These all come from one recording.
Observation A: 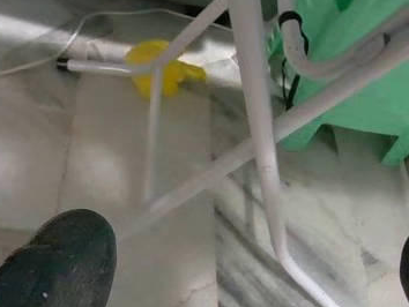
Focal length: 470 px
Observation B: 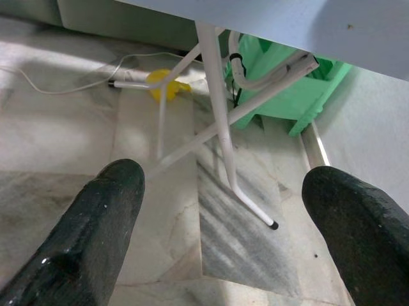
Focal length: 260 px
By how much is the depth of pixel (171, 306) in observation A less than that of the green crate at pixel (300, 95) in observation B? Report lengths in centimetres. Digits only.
16.0
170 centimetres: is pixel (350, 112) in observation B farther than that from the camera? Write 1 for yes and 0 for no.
0
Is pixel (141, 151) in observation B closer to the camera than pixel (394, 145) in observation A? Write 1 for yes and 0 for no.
1
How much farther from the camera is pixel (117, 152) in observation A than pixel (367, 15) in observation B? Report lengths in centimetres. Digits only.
78.3
